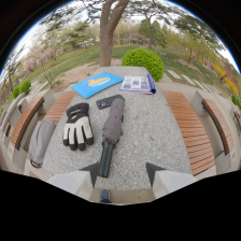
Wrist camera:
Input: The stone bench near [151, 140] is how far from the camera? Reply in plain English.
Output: Looks like 0.335 m.
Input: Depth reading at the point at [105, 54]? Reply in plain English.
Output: About 2.294 m from the camera.
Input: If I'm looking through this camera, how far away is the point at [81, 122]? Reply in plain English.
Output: I'd say 0.343 m.
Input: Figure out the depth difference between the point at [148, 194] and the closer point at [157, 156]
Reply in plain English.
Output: Around 0.422 m, I think.
